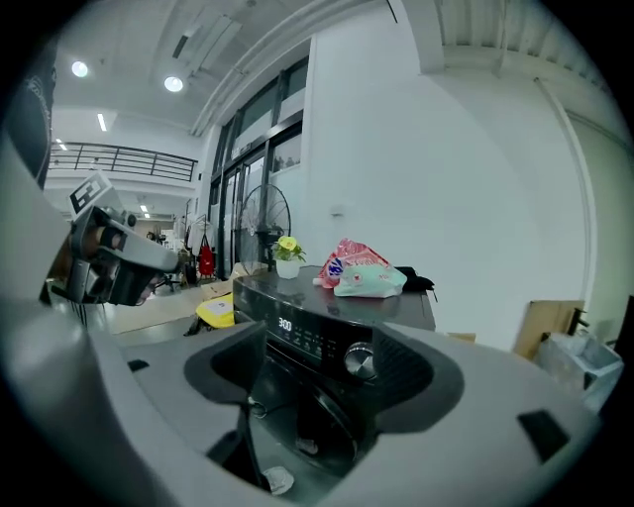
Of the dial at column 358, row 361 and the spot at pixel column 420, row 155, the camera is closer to the dial at column 358, row 361.
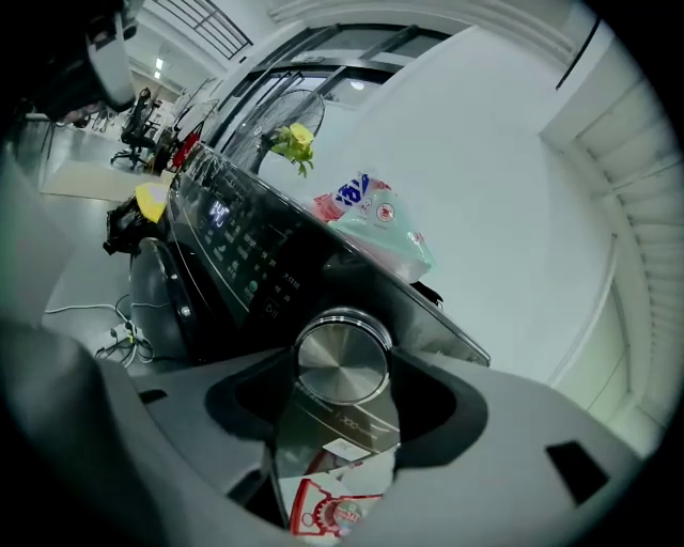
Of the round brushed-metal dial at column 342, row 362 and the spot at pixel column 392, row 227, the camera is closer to the round brushed-metal dial at column 342, row 362.
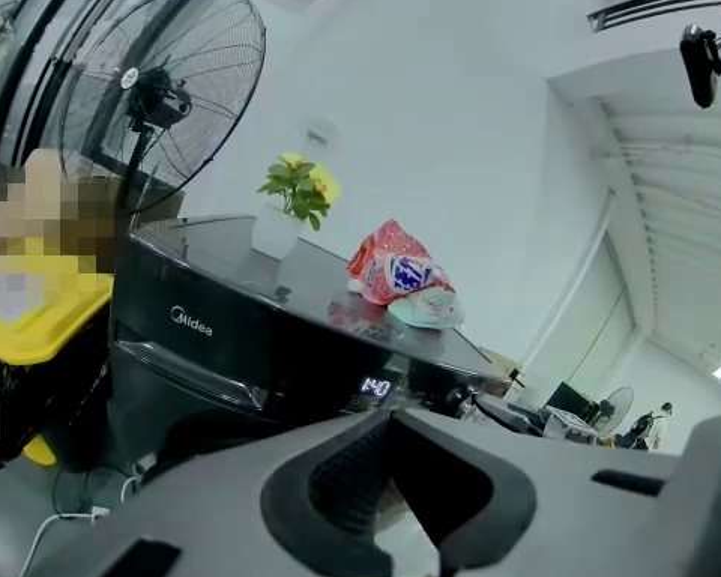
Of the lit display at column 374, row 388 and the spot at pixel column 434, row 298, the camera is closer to the lit display at column 374, row 388.
